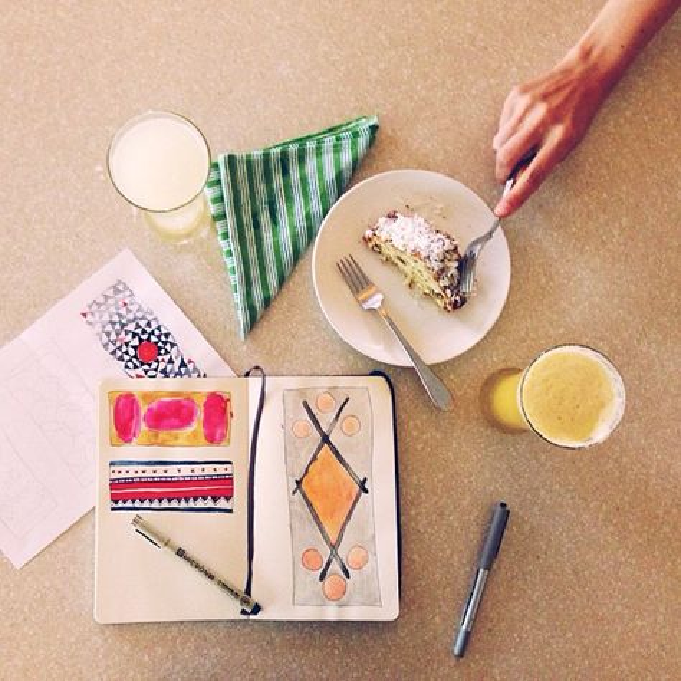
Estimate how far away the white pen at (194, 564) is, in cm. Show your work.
Edge pixels: (131, 520), (258, 614)
True span across the view: about 18.0 cm
Apparent span = sqrt((258 - 131)^2 + (614 - 520)^2) = 158 px
Focal length: about 840 px
Distance from the camera = focal length * true span / apparent span = 840 * 18.0 / 158 = 95.7 cm
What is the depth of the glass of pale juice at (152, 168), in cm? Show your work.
Edge pixels: (171, 112), (171, 241)
True span across the view: about 15.0 cm
Apparent span = 241 - 112 = 129 px
Distance from the camera = focal length * true span / apparent span = 840 * 15.0 / 129 = 97.7 cm
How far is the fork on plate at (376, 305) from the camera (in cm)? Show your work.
Edge pixels: (340, 259), (449, 406)
True span across the view: about 21.8 cm
Apparent span = sqrt((449 - 340)^2 + (406 - 259)^2) = 183 px
Distance from the camera = focal length * true span / apparent span = 840 * 21.8 / 183 = 100.1 cm
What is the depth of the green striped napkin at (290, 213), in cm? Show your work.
Edge pixels: (377, 118), (240, 329)
True span across the view: about 30.3 cm
Apparent span = sqrt((377 - 240)^2 + (329 - 118)^2) = 252 px
Distance from the camera = focal length * true span / apparent span = 840 * 30.3 / 252 = 101.0 cm
